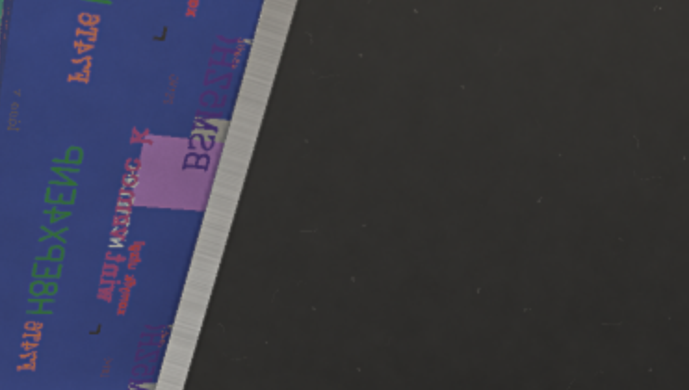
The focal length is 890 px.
What's the z-distance of the box seen at 112,88 from the camera?
[A] 16.6 in
[B] 10.8 in
[C] 7.1 in
B

What depth would a depth sensor at the camera report for point 493,247?
[A] 3.6 in
[B] 2.0 in
[C] 6.3 in
[D] 11.2 in
D

Give the depth of point 398,184 relative to the camera.
[A] 10.9 in
[B] 6.7 in
A

Depth to point 4,147, please.
[A] 6.7 in
[B] 17.6 in
[C] 10.8 in
[D] 4.1 in
C

